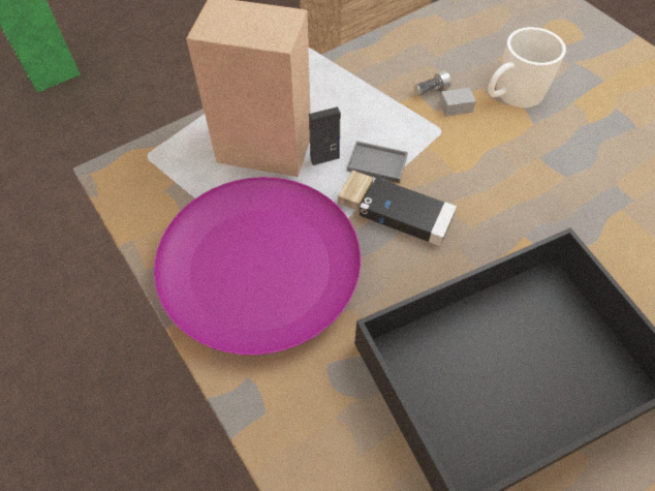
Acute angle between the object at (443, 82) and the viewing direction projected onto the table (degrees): 64 deg
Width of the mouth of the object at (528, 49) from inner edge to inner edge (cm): 8 cm
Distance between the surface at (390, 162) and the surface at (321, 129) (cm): 13 cm
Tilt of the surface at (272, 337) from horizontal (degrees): 19 deg
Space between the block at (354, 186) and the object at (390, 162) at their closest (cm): 1 cm
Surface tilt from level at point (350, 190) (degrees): 0 deg
